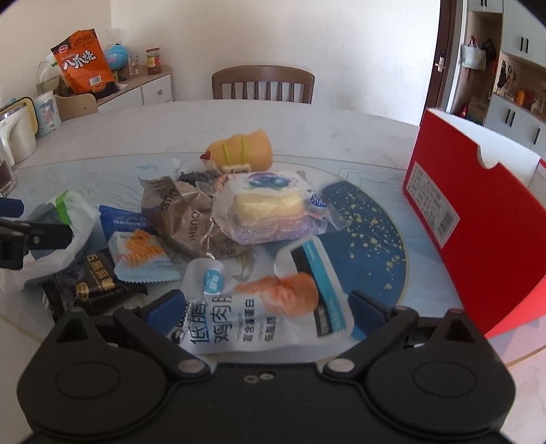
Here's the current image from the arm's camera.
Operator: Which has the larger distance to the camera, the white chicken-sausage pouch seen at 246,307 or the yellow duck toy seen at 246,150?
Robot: The yellow duck toy
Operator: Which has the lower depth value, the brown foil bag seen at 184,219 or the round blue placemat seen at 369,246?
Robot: The brown foil bag
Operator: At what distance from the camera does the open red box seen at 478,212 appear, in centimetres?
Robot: 14.7 cm
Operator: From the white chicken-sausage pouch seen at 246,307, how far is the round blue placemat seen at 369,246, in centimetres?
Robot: 12.3 cm
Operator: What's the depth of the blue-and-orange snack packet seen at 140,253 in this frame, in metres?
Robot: 0.162 m
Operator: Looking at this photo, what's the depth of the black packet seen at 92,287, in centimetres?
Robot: 13.2 cm
